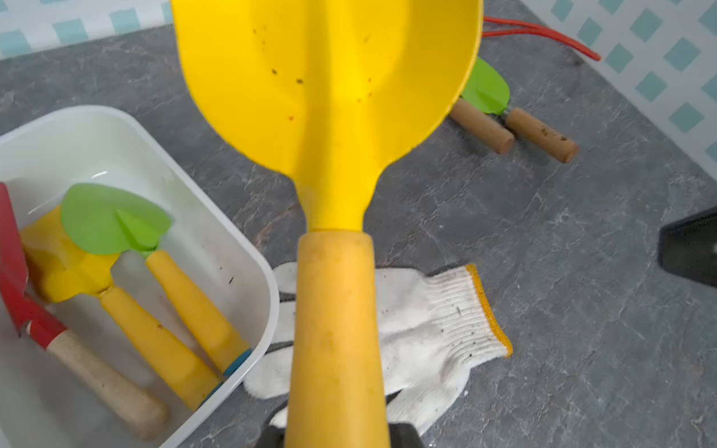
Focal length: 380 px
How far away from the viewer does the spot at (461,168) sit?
420 mm
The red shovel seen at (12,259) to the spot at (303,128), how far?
257 mm
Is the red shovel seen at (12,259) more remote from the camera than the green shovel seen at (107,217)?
No
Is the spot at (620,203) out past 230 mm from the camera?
Yes
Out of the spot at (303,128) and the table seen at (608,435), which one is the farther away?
The table seen at (608,435)
